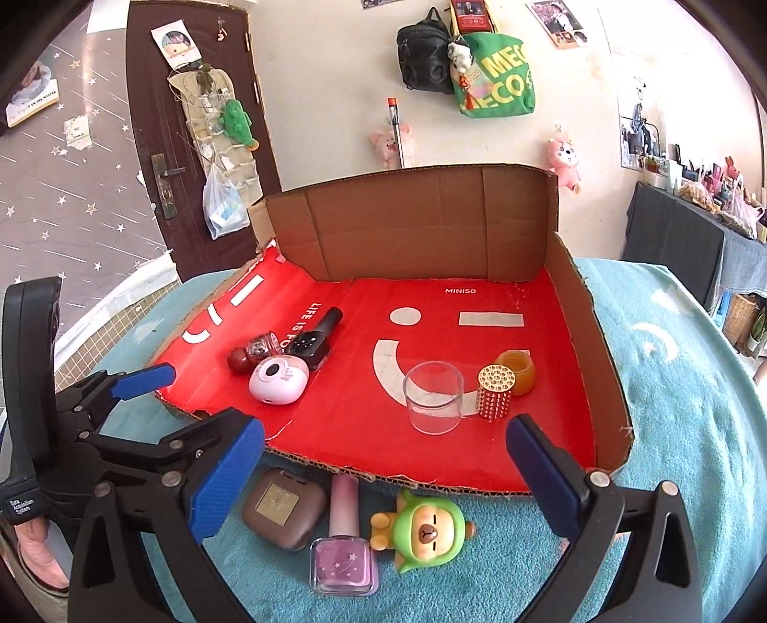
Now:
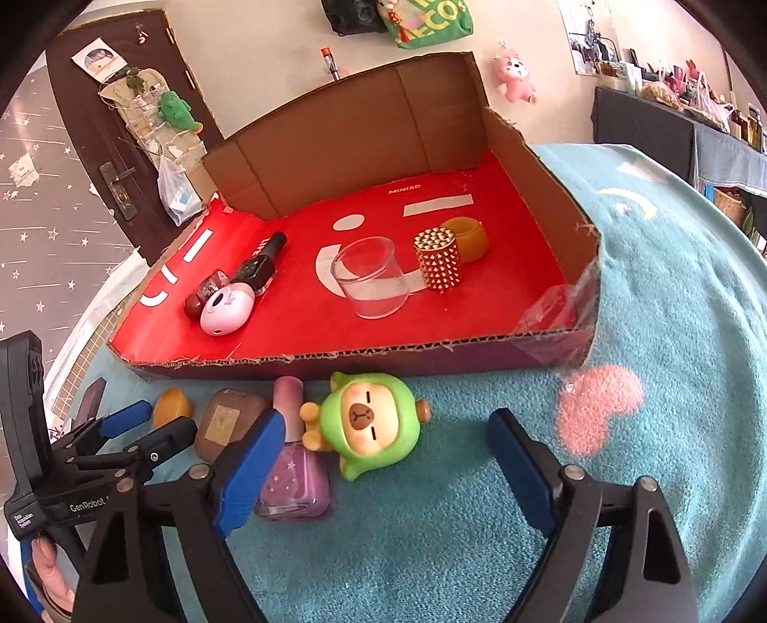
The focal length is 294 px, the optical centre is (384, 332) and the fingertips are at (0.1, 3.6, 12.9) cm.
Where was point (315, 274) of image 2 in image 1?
[373, 370]
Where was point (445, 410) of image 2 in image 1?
[480, 526]
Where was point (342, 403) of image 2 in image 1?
[413, 522]
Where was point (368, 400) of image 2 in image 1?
[435, 522]
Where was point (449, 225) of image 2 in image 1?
[507, 360]
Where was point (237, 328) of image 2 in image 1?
[288, 403]
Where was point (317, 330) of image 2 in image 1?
[374, 434]
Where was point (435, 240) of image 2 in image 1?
[498, 380]
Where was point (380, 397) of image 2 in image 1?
[443, 519]
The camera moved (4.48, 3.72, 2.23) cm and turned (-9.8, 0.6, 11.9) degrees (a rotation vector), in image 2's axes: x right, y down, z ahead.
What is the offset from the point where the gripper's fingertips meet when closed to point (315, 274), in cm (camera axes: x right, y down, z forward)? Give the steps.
Match in image 1: (373, 370)
Lens distortion: small
Corrected for the turn = (373, 370) rotated by (9.8, -0.6, -11.9) degrees = (373, 322)
Shift in x = 373 - 315 = 58 px
Pixels from centre = 373 - 384 = -11 px
Depth = (focal length * move right - pixels from centre * move ahead) / shift = (294 * 4.48 - (-11) * 2.23) / 58 = (1317.12 - (-24.53)) / 58 = 1341.65 / 58 = 23.1 cm
Right of the camera ~ -5.6 cm
Down from the camera ~ -4.7 cm
Offset = (right, down, depth) - fingertips = (-5.6, -4.7, 23.1) - (0.1, 3.6, 12.9) = (-5.7, -8.3, 10.2) cm
Between the fingers? no
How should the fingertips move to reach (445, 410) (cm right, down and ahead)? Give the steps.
Match in image 1: (480, 526)
Lens distortion: too large to triangulate
Estimated depth ~ 12.9 cm
Right of the camera ~ 2.8 cm
Down from the camera ~ 3.6 cm
Offset = (right, down, depth) - fingertips = (2.8, 3.6, 12.9) - (0.1, 3.6, 12.9) = (2.7, 0.0, 0.0) cm
Between the fingers? maybe
